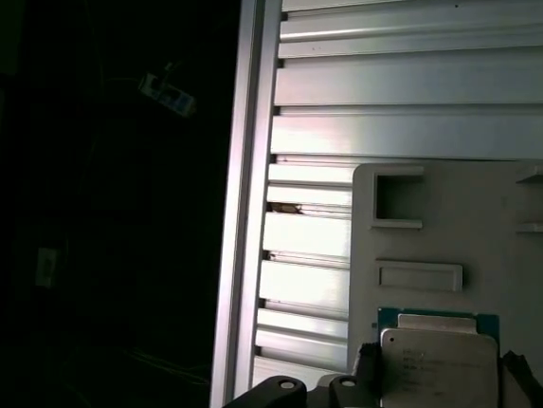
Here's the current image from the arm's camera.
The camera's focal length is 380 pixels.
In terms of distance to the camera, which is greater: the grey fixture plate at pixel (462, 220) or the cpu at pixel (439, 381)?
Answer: the grey fixture plate
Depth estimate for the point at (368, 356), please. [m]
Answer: about 0.153 meters
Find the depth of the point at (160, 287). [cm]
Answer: about 122.2 centimeters
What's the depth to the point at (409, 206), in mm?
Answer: about 245 millimeters
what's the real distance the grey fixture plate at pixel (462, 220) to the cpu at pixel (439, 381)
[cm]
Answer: about 11.8 centimeters
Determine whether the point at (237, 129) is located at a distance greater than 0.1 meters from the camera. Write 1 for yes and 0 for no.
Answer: 1
